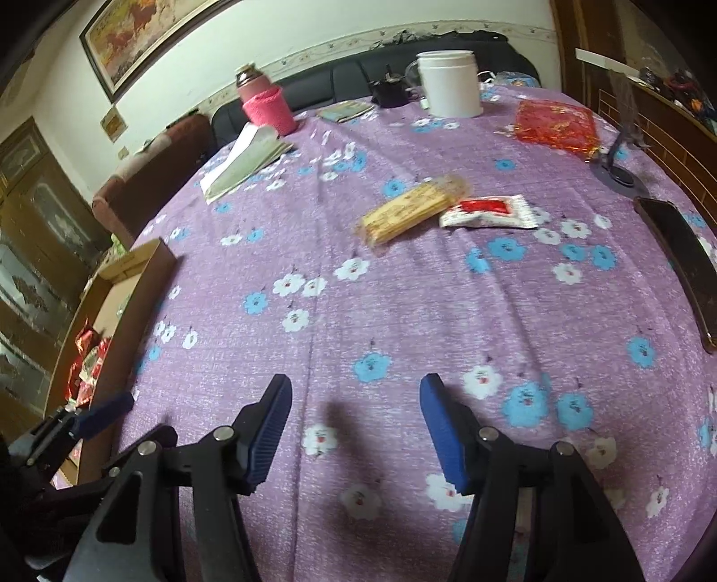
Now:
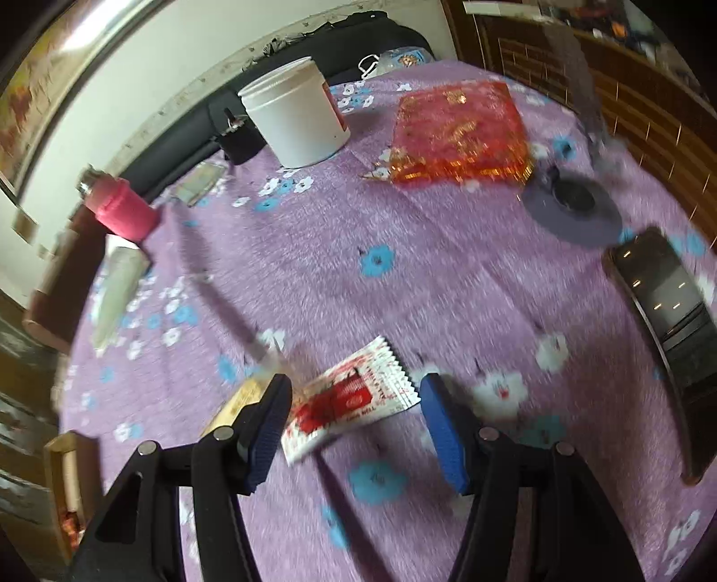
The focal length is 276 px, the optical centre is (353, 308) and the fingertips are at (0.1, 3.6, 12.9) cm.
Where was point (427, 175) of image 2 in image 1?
[536, 139]
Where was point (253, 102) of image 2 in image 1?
[429, 63]
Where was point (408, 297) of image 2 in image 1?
[523, 181]
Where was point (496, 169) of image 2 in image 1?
[576, 148]
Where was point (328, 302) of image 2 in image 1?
[475, 172]
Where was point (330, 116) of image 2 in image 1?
[476, 94]
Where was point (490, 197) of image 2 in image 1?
[571, 160]
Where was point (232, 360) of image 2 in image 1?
[401, 181]
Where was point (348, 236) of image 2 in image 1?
[486, 151]
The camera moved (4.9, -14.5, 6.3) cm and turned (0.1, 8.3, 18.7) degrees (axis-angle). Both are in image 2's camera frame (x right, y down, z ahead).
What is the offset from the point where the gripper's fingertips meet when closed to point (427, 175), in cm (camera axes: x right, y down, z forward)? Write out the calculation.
In image 1: (536, 139)
Lens distortion: too large to triangulate
Estimated depth ≈ 17.5 cm
Right of the camera ≈ 5.3 cm
Down from the camera ≈ -9.5 cm
Offset = (right, down, depth) - fingertips = (5.3, -9.5, 17.5) - (0.1, 3.6, 12.9) = (5.2, -13.1, 4.6) cm
Would the fingertips close on that exact spot? no
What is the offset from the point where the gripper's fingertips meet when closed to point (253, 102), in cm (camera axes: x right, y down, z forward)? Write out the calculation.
In image 1: (429, 63)
Lens distortion: too large to triangulate
Estimated depth ≈ 18.8 cm
Right of the camera ≈ -9.2 cm
Down from the camera ≈ -18.9 cm
Offset = (right, down, depth) - fingertips = (-9.2, -18.9, 18.8) - (0.1, 3.6, 12.9) = (-9.3, -22.5, 5.9) cm
Would the fingertips close on that exact spot? no
